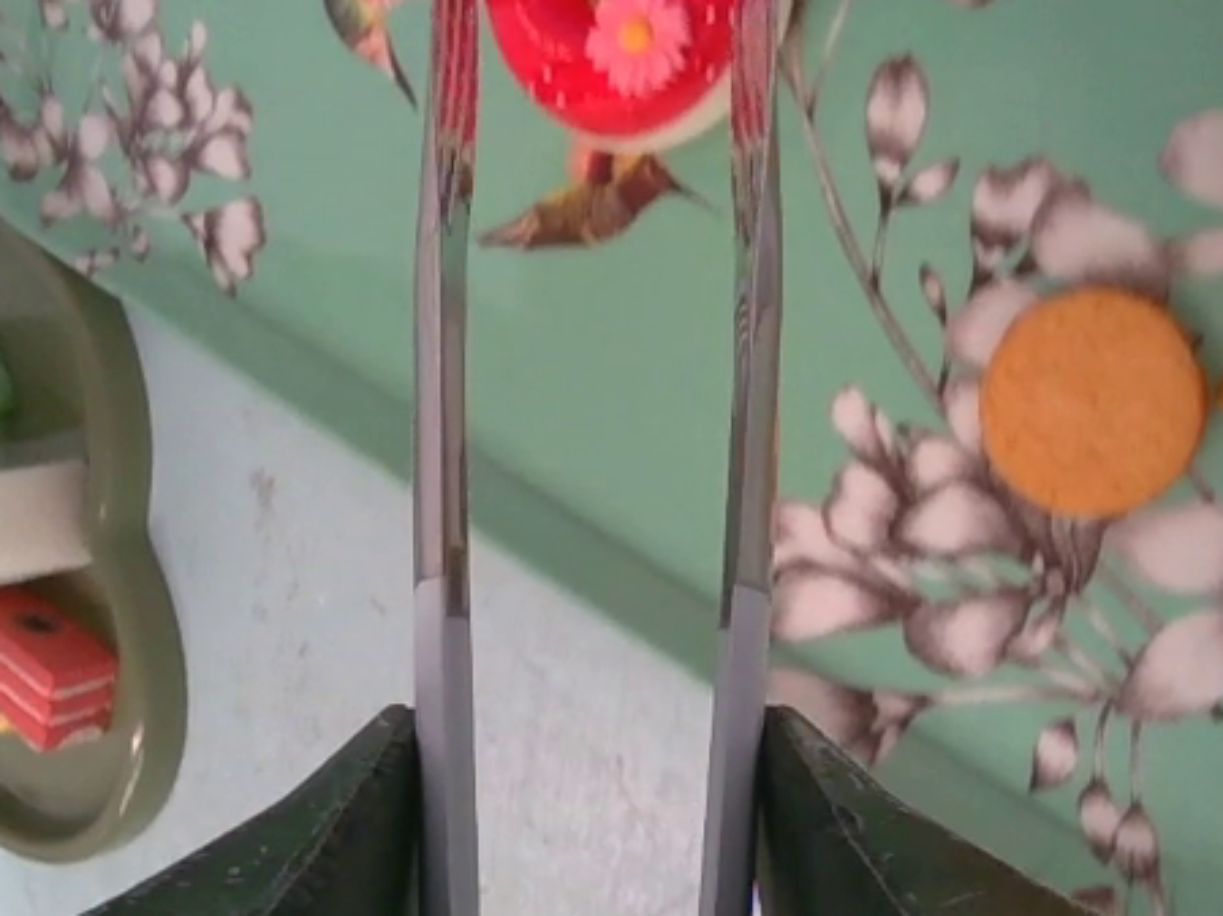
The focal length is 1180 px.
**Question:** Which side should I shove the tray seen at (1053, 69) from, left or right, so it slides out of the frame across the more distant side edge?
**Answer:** Right

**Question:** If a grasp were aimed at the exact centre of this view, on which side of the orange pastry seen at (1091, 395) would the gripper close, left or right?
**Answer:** Left

